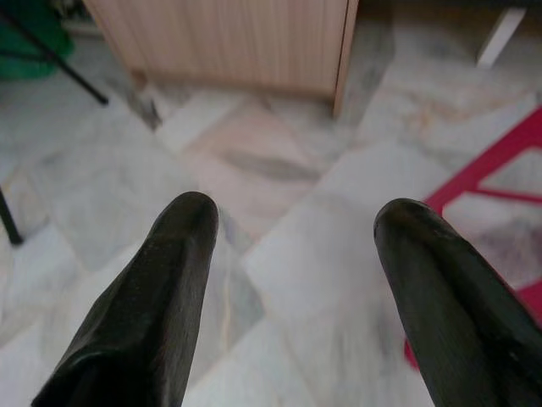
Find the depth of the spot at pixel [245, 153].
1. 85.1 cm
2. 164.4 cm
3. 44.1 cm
1
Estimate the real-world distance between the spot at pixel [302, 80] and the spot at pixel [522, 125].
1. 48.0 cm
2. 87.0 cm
1
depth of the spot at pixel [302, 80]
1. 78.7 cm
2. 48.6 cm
1
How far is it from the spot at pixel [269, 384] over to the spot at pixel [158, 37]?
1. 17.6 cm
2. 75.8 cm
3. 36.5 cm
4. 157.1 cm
2
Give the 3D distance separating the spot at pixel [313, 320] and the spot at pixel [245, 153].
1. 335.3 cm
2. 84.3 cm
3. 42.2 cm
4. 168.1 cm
3
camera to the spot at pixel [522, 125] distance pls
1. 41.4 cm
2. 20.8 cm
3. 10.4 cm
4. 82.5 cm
1
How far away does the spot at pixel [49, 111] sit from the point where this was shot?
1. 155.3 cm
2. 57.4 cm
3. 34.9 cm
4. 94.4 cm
4
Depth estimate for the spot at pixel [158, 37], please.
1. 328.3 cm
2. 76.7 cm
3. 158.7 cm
2
